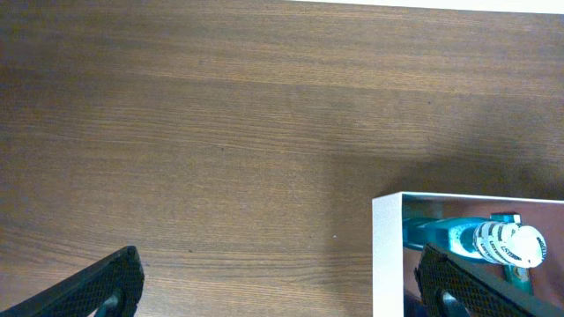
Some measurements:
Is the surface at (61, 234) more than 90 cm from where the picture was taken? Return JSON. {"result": false}
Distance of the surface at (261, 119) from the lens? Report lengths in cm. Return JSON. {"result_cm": 41.5}
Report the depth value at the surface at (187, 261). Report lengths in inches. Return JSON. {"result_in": 14.5}
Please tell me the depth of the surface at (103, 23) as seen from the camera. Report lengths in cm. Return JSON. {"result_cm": 45.5}
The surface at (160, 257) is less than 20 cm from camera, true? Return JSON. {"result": false}
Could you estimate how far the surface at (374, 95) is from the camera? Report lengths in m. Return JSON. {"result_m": 0.424}
